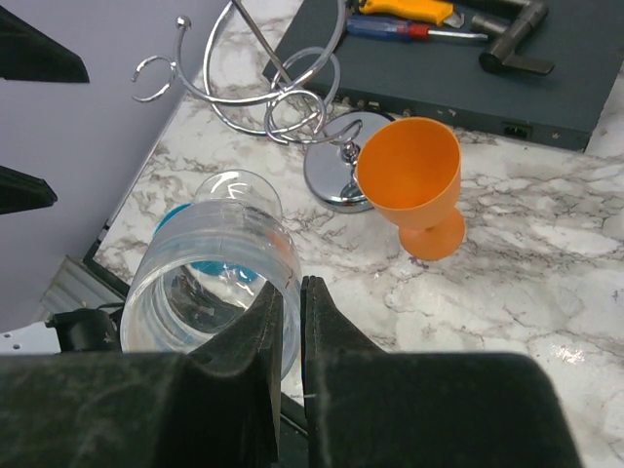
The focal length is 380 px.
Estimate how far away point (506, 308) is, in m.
0.392
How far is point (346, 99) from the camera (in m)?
0.535
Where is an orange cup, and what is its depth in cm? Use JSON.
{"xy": [410, 161], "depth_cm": 35.7}
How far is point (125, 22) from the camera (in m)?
0.637
